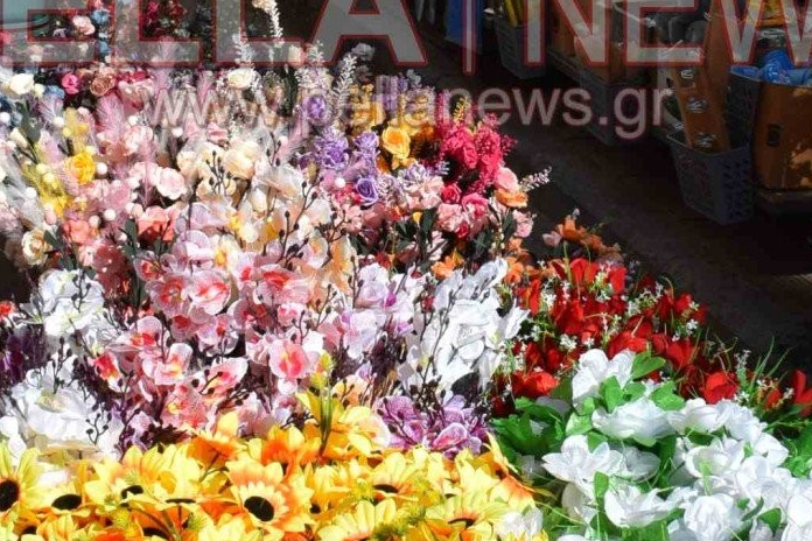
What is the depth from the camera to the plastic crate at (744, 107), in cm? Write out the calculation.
Opposite edges: (744, 70), (743, 144)
Physical size across the view: about 20.1 cm
Size in the image = sqrt((744 - 743)^2 + (144 - 70)^2) = 74 px
Focal length: about 1740 px
Distance = focal length * physical size / size in the image = 1740 * 20.1 / 74 = 472.6 cm
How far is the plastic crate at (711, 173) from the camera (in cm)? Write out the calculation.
Opposite edges: (731, 145), (731, 226)
Physical size across the view: about 22.1 cm
Size in the image = 226 - 145 = 81 px
Distance = focal length * physical size / size in the image = 1740 * 22.1 / 81 = 474.7 cm
